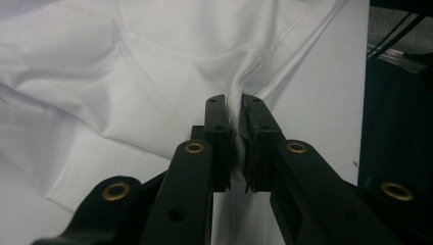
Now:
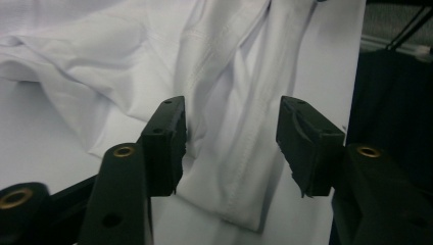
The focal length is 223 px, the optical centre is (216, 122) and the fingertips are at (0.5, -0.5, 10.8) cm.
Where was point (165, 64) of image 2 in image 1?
[145, 70]
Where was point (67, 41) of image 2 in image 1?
[14, 46]
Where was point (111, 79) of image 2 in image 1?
[78, 92]
